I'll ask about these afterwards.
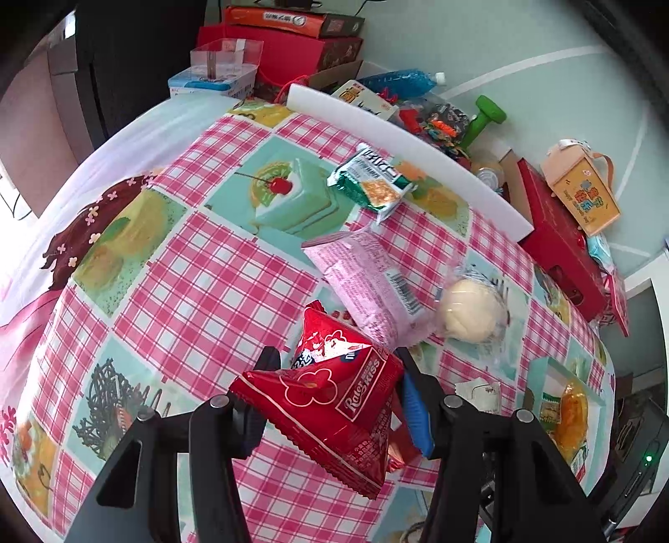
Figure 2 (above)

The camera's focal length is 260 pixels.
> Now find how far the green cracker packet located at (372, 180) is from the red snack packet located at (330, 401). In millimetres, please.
202 millimetres
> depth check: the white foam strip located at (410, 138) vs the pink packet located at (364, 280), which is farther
The white foam strip
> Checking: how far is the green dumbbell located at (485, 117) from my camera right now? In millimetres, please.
383 millimetres
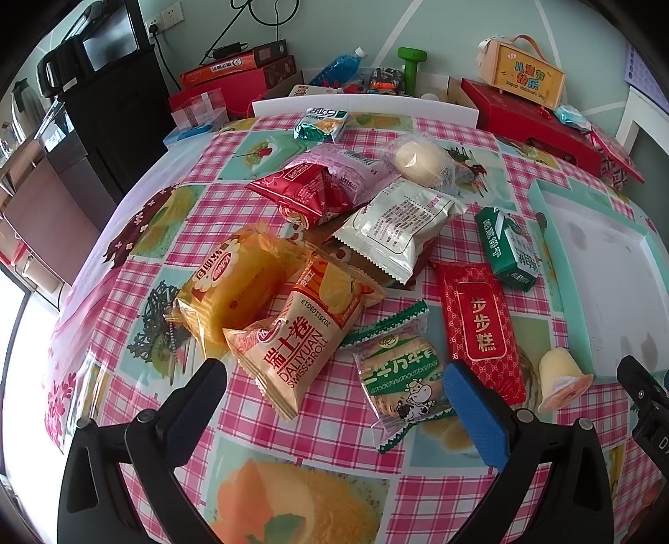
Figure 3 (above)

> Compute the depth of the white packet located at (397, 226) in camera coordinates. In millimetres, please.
164 millimetres
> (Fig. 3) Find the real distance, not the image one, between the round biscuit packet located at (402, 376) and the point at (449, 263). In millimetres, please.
100 millimetres
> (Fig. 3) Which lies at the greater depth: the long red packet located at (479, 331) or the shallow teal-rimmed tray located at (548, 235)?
The shallow teal-rimmed tray
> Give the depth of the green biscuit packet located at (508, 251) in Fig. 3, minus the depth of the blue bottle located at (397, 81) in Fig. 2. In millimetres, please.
-221 millimetres
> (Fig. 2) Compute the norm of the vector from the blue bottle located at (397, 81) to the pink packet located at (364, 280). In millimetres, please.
470 millimetres
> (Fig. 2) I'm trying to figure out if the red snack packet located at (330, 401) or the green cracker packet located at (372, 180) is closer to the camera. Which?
The red snack packet
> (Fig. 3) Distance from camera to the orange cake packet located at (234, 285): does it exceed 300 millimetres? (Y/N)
N
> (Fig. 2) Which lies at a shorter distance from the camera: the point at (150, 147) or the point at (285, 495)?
The point at (285, 495)
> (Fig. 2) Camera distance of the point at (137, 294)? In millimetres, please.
155 millimetres
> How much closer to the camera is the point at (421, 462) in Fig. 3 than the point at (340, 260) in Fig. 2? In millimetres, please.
54 millimetres
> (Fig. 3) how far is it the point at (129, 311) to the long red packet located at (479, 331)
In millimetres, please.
309 millimetres
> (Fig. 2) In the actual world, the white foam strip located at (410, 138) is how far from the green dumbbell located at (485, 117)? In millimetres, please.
297 millimetres
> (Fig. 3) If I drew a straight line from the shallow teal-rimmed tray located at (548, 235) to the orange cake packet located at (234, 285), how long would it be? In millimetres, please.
290 millimetres
